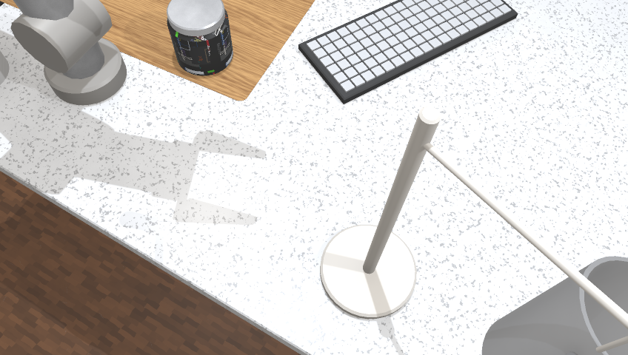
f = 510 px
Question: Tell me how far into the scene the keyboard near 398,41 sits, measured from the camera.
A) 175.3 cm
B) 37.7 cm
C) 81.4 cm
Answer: C

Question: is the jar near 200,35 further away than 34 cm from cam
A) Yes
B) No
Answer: A

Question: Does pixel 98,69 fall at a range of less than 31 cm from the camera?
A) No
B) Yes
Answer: A

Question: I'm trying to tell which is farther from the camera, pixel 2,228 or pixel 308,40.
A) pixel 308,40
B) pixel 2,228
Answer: B

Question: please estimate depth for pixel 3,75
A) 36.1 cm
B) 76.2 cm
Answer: B

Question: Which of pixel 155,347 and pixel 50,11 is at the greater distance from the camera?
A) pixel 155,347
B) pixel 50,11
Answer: A

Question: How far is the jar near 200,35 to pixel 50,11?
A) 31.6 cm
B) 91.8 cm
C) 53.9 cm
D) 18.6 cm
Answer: D

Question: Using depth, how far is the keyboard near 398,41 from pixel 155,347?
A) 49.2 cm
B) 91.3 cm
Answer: B

